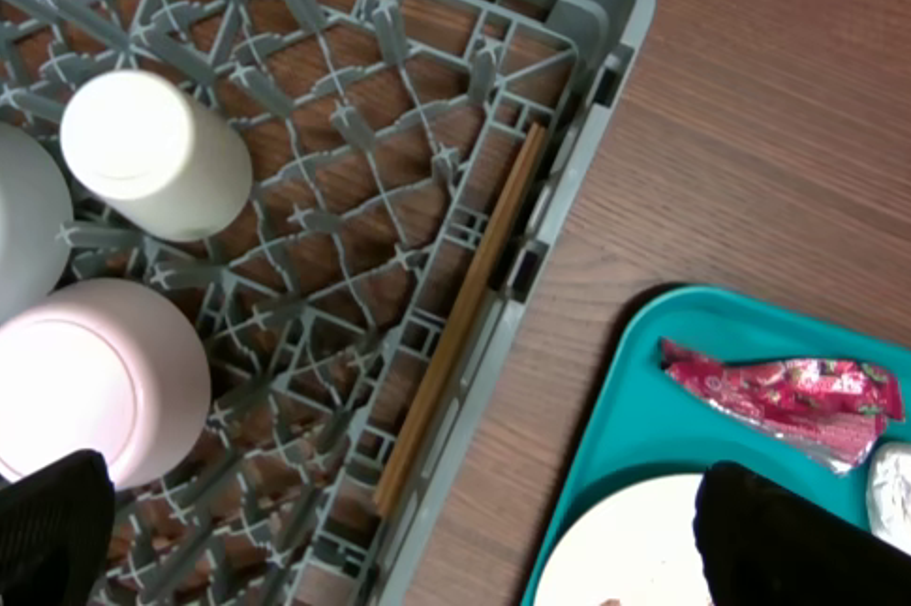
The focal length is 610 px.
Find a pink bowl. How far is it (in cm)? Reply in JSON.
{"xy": [89, 404], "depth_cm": 29.1}
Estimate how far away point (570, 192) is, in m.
0.269
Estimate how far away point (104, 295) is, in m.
0.316
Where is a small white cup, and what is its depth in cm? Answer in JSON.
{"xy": [156, 156], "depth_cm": 26.2}
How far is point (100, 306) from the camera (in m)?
0.304
